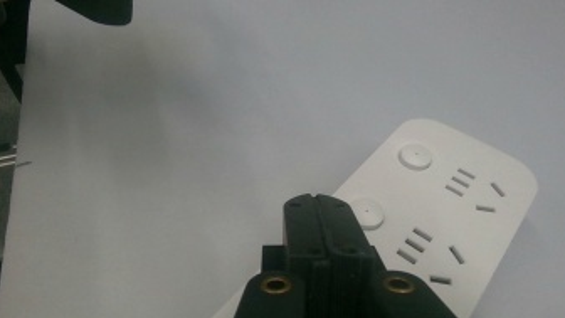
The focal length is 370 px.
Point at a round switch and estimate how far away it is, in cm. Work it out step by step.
Position in the image: (369, 214)
Edge pixels: (361, 199), (377, 227)
Apparent size = sqrt((377 - 361)**2 + (227 - 199)**2) = 32 px
Actual size ~ 1.4 cm
Depth = focal length * actual size / apparent size = 370 * 1.4 / 32 = 16.2 cm
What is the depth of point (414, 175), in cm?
16.4
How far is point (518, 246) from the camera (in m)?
0.18
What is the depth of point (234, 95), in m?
0.25
